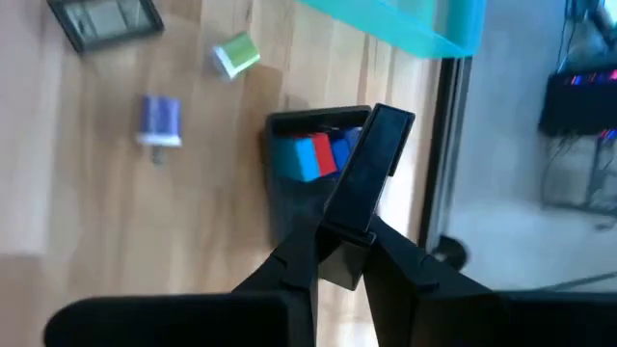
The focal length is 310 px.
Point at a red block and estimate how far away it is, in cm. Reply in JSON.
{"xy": [326, 163], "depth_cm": 27.1}
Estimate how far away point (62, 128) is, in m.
0.222
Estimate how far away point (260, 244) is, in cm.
31.6
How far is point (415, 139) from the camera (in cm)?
42.6
